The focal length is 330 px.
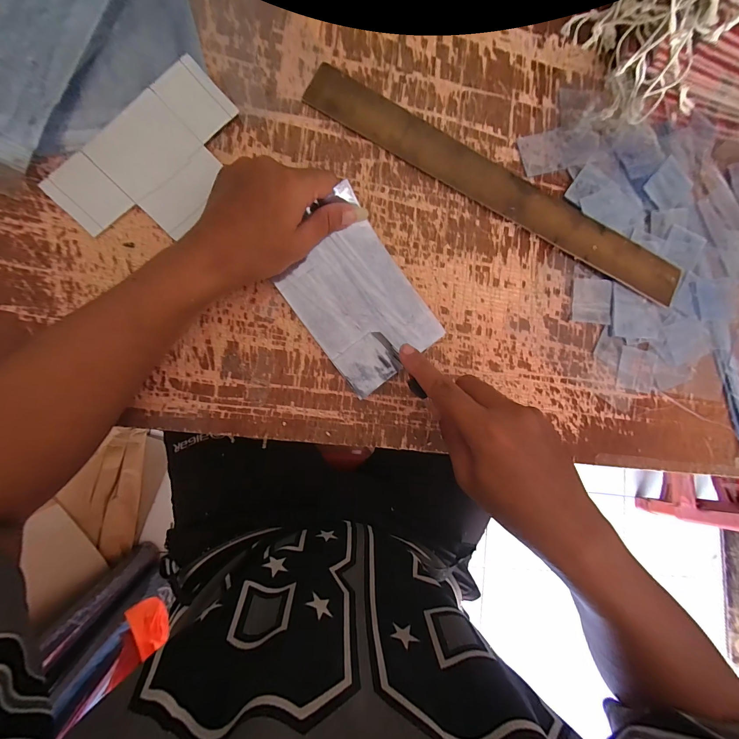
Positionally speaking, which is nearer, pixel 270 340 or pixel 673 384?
pixel 270 340

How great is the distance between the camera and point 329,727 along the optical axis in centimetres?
18.6

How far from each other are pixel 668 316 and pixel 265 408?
445mm

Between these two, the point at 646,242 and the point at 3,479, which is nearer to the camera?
the point at 3,479

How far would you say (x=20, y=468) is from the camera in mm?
221

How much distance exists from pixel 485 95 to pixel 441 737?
0.54m

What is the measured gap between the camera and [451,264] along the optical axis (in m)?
0.34

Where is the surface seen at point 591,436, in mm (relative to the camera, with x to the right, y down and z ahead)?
(239, 72, 354)

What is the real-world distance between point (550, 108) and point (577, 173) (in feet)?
0.27

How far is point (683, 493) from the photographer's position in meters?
1.19

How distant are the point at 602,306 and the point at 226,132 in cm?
42.1

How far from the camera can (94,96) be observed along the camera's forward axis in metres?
0.28

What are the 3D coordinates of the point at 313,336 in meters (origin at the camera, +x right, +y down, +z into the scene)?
(-0.052, -0.031, 0.309)

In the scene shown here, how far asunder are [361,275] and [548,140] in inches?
10.60

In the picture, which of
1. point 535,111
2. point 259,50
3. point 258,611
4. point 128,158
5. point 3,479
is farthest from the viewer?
point 535,111

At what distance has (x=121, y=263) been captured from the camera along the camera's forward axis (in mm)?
285

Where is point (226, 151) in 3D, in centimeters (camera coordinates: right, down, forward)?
(-13.2, -20.2, 30.4)

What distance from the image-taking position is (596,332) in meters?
0.36

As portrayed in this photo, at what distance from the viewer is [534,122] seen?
1.194ft

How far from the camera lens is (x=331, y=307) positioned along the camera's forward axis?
30.9 centimetres

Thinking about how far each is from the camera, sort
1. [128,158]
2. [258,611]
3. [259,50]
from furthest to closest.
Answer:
[259,50] > [128,158] > [258,611]

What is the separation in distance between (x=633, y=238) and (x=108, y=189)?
523 mm

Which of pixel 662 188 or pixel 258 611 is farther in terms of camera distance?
pixel 662 188
